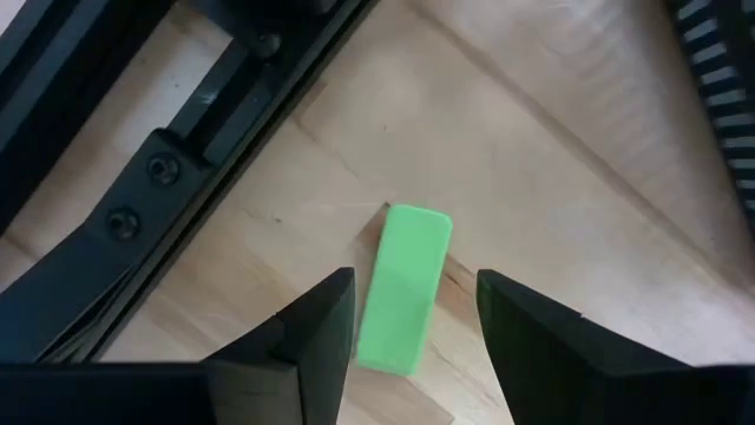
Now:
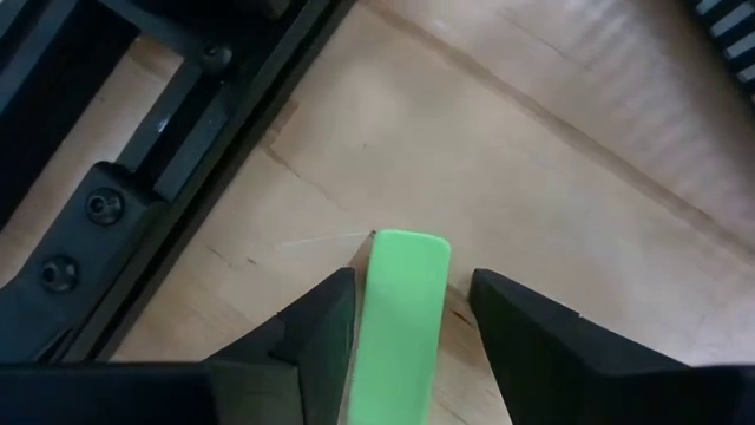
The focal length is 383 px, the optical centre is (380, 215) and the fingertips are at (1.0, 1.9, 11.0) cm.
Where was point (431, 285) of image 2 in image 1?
[433, 256]
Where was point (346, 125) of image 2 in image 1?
[368, 107]
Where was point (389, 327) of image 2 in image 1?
[393, 290]
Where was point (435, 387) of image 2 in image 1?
[428, 341]
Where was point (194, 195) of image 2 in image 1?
[234, 161]
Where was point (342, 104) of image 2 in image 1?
[367, 87]
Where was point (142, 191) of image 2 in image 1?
[195, 158]
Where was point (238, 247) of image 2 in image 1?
[265, 206]
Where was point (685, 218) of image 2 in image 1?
[645, 214]
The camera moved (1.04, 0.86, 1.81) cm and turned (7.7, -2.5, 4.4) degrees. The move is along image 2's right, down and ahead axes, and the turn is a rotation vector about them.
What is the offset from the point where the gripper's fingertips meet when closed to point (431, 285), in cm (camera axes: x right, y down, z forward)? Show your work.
In image 1: (433, 256)
Lens distortion: small
Corrected for the turn = (433, 256) rotated by (-7.7, 2.5, -4.4) degrees = (457, 305)
Disparity in x = 457 - 431 = 26 px
Pixels from centre = 457 - 380 = 77 px
Depth = (focal length * move right - pixels from centre * move ahead) / disparity = (383 * 1.04 - 77 * 1.81) / 26 = (398.32 - 139.37) / 26 = 258.95 / 26 = 10.0 cm
Right of the camera = (x - centre x) * depth / focal length = (431 - 380) * 10.0 / 383 = 1.3 cm
Down from the camera = (y - centre y) * depth / focal length = (285 - 215) * 10.0 / 383 = 1.8 cm
Offset = (right, down, depth) - fingertips = (1.3, 1.8, 10.0) - (1.0, 1.9, 11.0) = (0.3, -0.1, -1.0) cm
Between the fingers? yes
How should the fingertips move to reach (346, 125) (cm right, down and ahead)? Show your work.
In image 1: (368, 107)
Lens distortion: small
Corrected for the turn = (368, 107) rotated by (-7.7, 2.5, -4.4) degrees = (379, 161)
Disparity in y = 161 - 125 = 36 px
Pixels from centre = 161 - 215 = -54 px
Depth = (focal length * move down - pixels from centre * move ahead) / disparity = (383 * 0.86 - (-54) * 1.81) / 36 = (329.38 - (-97.74)) / 36 = 427.12 / 36 = 11.9 cm
Right of the camera = (x - centre x) * depth / focal length = (346 - 380) * 11.9 / 383 = -1.1 cm
Down from the camera = (y - centre y) * depth / focal length = (125 - 215) * 11.9 / 383 = -2.8 cm
Offset = (right, down, depth) - fingertips = (-1.1, -2.8, 11.9) - (1.0, 1.9, 11.0) = (-2.1, -4.7, 0.9) cm
Between the fingers? no
